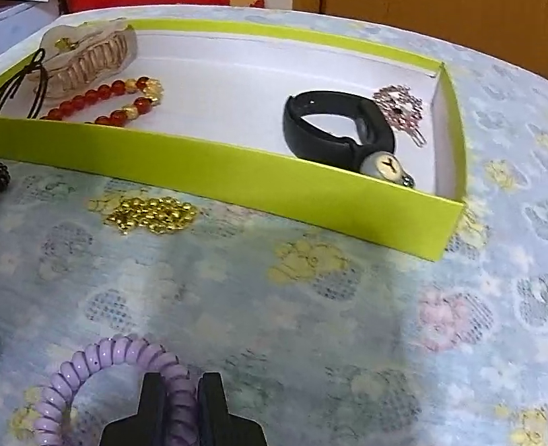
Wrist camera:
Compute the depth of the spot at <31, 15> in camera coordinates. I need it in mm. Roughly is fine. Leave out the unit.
616
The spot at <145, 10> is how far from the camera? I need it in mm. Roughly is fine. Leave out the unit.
411
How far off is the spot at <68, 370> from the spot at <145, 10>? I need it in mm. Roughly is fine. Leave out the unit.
421
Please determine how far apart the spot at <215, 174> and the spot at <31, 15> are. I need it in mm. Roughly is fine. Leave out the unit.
715
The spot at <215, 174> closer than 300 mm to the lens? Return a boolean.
true
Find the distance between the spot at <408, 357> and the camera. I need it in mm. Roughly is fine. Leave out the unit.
136
